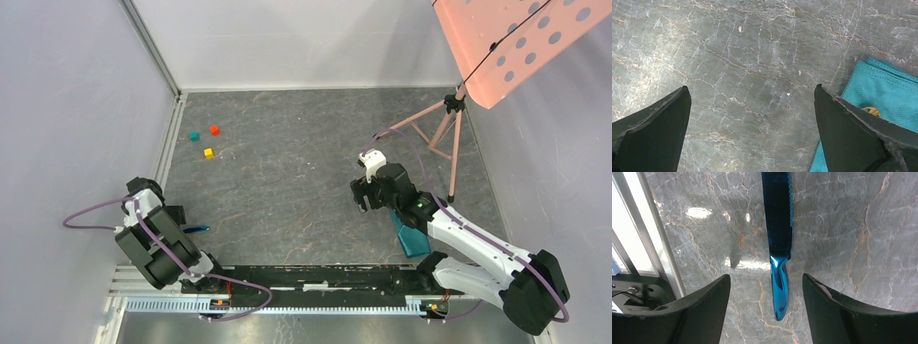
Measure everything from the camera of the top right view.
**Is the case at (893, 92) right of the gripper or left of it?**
right

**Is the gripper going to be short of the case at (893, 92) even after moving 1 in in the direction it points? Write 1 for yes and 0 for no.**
1

